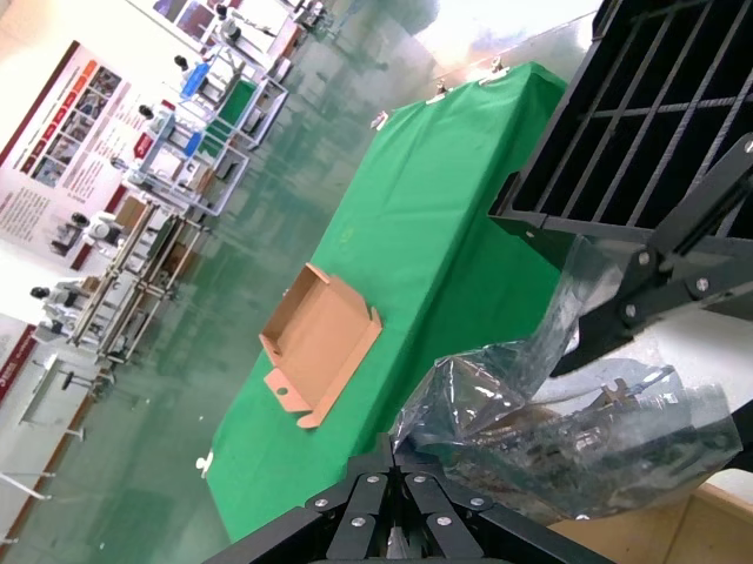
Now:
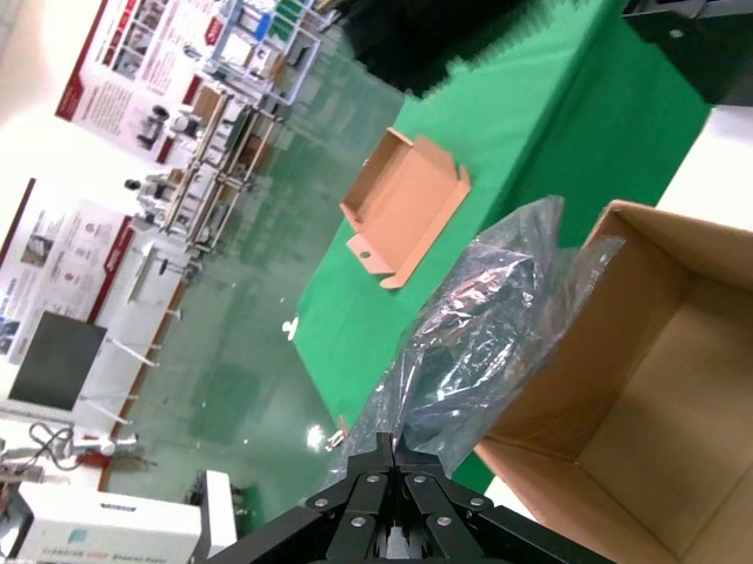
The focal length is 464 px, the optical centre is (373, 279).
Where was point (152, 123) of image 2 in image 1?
[69, 230]
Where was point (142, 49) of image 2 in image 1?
[66, 159]
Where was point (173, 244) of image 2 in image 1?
[82, 356]
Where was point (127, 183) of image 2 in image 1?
[34, 291]
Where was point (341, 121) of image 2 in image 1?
[268, 233]
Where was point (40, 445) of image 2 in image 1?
out of view
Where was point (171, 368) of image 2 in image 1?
[65, 500]
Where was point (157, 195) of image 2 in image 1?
[67, 303]
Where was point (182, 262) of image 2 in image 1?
[91, 375]
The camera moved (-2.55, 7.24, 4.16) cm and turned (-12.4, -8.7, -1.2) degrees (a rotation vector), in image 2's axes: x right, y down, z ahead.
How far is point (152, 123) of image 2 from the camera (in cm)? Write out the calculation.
Same point in image 1: (69, 230)
Lens distortion: small
Without the rotation = (69, 230) rotated by (12.4, 8.7, 1.2) degrees = (152, 127)
Disparity in y = 127 − 123 = 4 px, too small to triangulate
Depth ≈ 746.6 cm
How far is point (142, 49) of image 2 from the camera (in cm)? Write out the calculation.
Same point in image 1: (66, 159)
Lens distortion: small
Without the rotation = (66, 159) rotated by (12.4, 8.7, 1.2) degrees = (142, 54)
Disparity in y = 54 − 49 = 5 px, too small to triangulate
Depth ≈ 711.9 cm
